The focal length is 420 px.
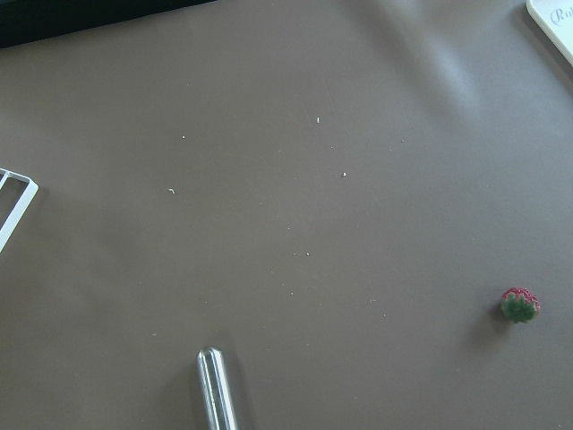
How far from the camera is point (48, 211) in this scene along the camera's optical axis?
39.9 centimetres

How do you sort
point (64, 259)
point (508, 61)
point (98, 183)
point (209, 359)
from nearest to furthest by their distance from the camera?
point (209, 359) < point (64, 259) < point (98, 183) < point (508, 61)

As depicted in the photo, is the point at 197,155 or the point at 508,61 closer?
the point at 197,155

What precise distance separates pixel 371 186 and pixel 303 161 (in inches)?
3.00

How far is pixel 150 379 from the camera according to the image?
35.1cm

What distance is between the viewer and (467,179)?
0.45 m

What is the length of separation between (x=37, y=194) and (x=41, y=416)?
0.20m

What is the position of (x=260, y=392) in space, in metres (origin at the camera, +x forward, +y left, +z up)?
(0.354, 0.022, -0.149)

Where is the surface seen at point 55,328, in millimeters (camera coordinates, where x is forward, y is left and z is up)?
(360, 200, -96)

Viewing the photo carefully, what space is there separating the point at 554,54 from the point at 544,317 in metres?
0.34

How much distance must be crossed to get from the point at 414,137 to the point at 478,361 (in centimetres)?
23.8

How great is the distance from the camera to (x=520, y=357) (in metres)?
0.38

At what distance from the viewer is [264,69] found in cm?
48.2

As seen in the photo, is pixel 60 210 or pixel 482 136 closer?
pixel 60 210

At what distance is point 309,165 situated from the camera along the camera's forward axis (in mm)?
440

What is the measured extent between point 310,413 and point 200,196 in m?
0.22

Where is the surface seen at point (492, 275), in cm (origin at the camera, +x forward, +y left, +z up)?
(41.0, -20.3, -5.7)

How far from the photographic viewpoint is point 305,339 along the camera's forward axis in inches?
14.69

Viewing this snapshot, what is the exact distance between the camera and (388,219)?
424 millimetres

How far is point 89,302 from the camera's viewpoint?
1.216ft

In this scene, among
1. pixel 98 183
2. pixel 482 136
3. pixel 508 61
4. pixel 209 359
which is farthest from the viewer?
pixel 508 61

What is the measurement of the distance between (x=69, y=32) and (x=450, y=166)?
45.9 centimetres

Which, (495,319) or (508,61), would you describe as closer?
(495,319)
